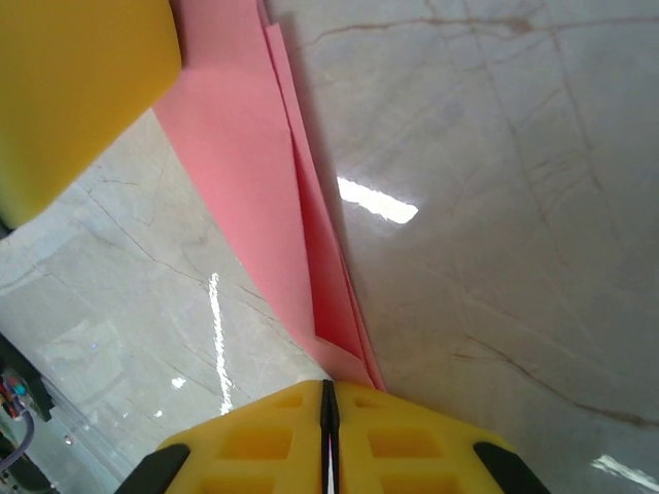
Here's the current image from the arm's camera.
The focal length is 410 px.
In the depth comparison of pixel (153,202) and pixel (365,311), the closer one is pixel (365,311).
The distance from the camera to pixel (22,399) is 13.8 in.
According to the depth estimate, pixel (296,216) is 2.9 in from the camera.
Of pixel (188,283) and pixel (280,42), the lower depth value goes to pixel (280,42).
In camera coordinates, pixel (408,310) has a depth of 2.8 in.
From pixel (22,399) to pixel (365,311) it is 15.9 in.
